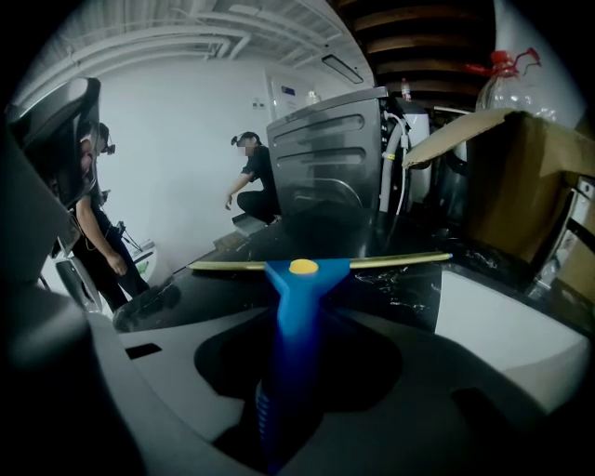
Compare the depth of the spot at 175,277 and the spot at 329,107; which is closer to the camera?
The spot at 329,107.
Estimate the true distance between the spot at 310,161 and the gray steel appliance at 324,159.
2.7 inches.
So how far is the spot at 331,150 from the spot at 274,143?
11.7 inches.
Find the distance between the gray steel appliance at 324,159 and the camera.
17.4 inches.
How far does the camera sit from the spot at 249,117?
57.3 inches.
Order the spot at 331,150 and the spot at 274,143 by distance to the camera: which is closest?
The spot at 331,150.
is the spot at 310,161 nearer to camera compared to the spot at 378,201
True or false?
False.
